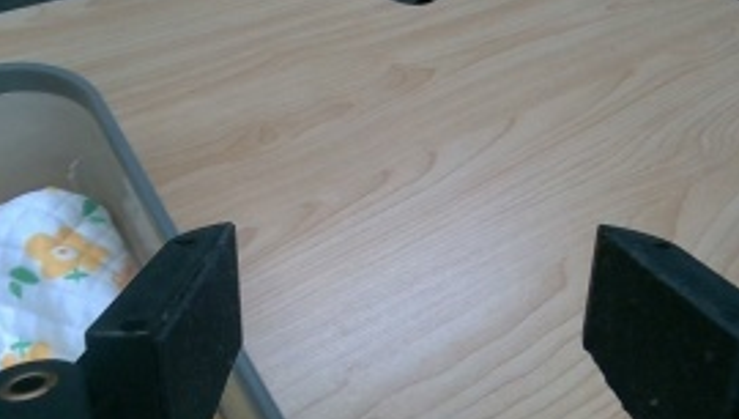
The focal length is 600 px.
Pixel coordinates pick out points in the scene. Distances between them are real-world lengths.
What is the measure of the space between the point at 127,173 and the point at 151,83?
17.1 centimetres

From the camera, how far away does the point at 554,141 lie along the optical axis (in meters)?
0.37

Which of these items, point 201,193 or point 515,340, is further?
point 201,193

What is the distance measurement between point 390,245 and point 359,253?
1.7 cm

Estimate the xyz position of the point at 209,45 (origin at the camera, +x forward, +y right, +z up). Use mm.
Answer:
(391, -105, 107)

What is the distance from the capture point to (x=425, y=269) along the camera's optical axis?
0.30 meters

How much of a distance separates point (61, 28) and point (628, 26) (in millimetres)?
405

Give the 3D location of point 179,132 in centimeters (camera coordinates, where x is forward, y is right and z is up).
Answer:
(34.1, -10.9, 4.4)

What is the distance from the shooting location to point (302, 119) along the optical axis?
358mm

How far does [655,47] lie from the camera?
1.467ft

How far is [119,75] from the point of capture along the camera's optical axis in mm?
364

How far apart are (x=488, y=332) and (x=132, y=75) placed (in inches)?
10.25

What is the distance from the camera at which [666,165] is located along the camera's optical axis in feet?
1.21

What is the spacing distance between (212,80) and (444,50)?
6.26 inches

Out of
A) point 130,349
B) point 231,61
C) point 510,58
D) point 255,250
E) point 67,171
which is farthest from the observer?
point 510,58

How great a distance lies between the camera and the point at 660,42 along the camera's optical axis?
453 mm

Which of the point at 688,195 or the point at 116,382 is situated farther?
the point at 688,195

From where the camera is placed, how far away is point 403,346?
10.82 inches

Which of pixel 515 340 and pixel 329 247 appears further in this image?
pixel 329 247

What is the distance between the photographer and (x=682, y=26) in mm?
470

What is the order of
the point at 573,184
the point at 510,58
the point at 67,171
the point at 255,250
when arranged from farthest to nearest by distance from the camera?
the point at 510,58 > the point at 573,184 > the point at 255,250 > the point at 67,171

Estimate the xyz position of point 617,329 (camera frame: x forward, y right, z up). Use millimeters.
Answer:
(90, 38, -18)

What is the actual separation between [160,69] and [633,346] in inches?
13.69
